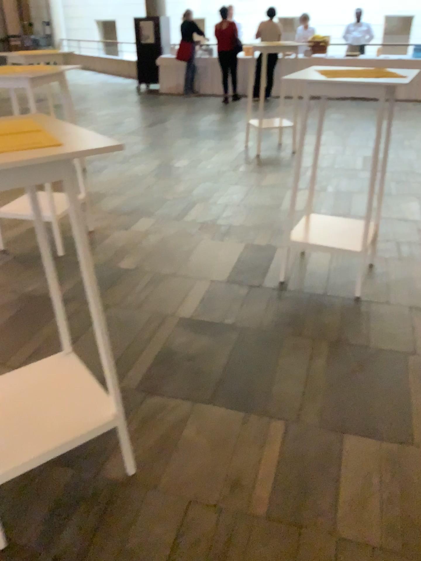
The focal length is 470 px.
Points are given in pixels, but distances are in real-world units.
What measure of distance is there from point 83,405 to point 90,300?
462 mm

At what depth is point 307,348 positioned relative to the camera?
7.79 feet

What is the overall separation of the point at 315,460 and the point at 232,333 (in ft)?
2.86

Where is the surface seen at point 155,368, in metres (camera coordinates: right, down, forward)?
(-0.26, 0.42, 2.25)

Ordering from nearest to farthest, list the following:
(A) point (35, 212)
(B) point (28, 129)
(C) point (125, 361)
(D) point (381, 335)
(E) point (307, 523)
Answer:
(B) point (28, 129) < (E) point (307, 523) < (A) point (35, 212) < (C) point (125, 361) < (D) point (381, 335)

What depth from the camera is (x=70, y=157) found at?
1.14 metres

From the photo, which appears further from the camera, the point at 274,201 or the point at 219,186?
the point at 219,186

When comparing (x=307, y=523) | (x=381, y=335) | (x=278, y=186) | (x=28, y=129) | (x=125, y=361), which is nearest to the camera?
(x=28, y=129)

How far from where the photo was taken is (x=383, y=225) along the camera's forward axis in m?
3.66

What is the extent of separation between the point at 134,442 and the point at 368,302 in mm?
1584

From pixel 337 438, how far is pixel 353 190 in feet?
9.81

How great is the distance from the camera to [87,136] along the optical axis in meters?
1.30

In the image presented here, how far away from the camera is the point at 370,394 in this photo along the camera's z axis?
2.08 metres

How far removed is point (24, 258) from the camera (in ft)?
11.0

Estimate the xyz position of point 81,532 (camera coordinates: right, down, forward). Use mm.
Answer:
(-421, 820, 1527)

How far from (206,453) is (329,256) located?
6.12ft

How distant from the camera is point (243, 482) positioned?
169 cm

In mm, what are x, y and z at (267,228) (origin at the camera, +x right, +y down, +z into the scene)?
(439, -399, 3697)

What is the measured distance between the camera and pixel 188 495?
64.6 inches

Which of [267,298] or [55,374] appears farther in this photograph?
[267,298]

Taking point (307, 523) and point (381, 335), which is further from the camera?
point (381, 335)

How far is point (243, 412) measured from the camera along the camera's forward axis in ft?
6.55

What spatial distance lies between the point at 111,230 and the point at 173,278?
0.94 m
